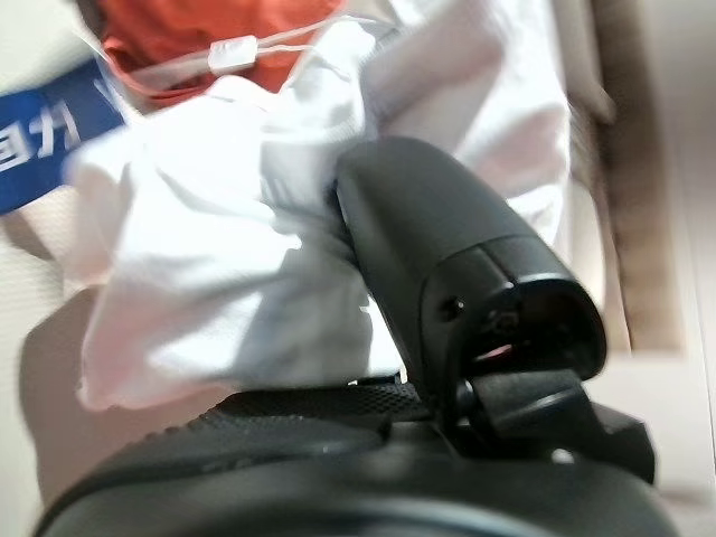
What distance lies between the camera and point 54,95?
207mm

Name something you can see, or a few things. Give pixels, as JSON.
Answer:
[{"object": "white garment", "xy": [223, 257]}]

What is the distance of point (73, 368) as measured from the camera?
0.211 metres

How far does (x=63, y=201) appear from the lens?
0.211 meters

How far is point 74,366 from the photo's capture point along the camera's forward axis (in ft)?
0.694

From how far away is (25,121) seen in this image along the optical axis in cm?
20.0
